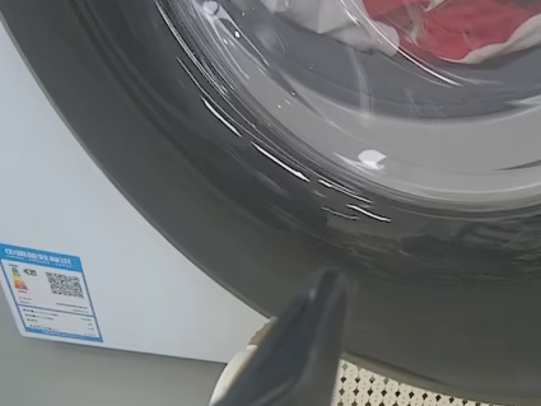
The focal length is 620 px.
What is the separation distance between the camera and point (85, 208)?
1.597 ft

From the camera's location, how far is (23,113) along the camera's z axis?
0.45m

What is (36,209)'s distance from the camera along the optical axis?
49.8 centimetres

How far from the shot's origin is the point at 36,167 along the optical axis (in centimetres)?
47.5
